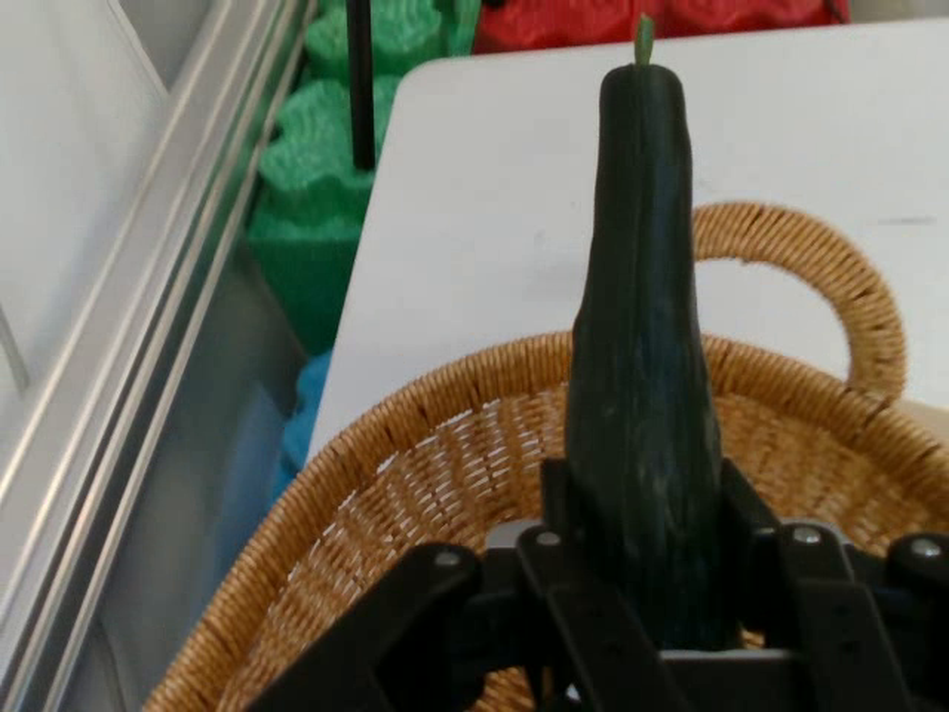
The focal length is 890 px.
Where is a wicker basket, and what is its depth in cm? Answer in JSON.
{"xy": [439, 463], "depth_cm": 35.3}
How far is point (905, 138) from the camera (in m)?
0.505
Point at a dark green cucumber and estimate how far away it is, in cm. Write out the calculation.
Position in the image: (644, 448)
Endpoints: (572, 363), (704, 354)
Size in the image = √((704 - 572)² + (363 - 354)²) = 132 px
Actual size ≈ 2.5 cm
Depth = focal length × actual size / size in the image = 890 × 2.5 / 132 = 16.9 cm
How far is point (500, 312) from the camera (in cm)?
47.8
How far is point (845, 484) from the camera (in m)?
0.326
